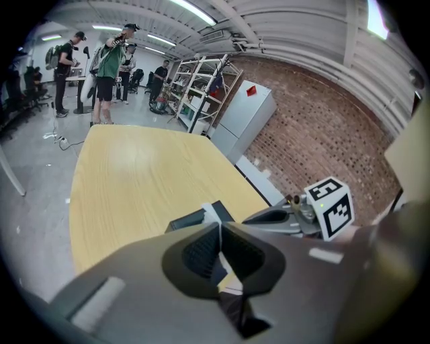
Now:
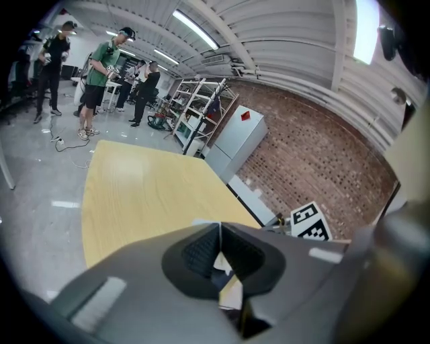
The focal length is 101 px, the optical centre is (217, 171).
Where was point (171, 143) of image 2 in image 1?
[175, 127]
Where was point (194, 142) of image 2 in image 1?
[198, 124]
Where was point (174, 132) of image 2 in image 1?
[177, 115]
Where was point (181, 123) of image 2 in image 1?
[184, 105]
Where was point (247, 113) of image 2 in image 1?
[253, 88]
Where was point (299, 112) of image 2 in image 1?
[310, 88]
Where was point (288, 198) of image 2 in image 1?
[298, 179]
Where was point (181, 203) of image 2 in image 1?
[176, 181]
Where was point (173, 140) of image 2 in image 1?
[177, 124]
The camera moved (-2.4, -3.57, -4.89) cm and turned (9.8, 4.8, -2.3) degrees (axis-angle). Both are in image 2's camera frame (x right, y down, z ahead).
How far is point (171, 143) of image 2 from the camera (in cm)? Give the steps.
In image 1: (175, 127)
Lens distortion: small
Corrected for the turn = (175, 127) rotated by (-9.8, -4.8, 2.3) degrees = (169, 143)
Disparity in x = 169 - 171 = -2 px, too small to triangulate
Depth ~ 243.2 cm
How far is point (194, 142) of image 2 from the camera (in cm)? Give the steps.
In image 1: (198, 124)
Lens distortion: small
Corrected for the turn = (198, 124) rotated by (-9.8, -4.8, 2.3) degrees = (192, 142)
Disparity in x = 192 - 194 = -2 px, too small to triangulate
Depth ~ 224.2 cm
